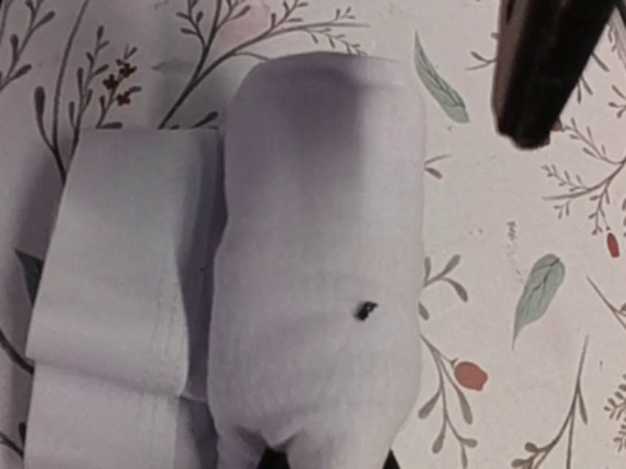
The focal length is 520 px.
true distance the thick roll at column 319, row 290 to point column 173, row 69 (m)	0.080
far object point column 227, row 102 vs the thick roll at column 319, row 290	point column 227, row 102
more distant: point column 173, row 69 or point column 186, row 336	point column 173, row 69
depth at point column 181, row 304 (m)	0.091
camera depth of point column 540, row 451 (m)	0.131
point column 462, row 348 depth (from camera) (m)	0.132
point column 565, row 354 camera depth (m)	0.139
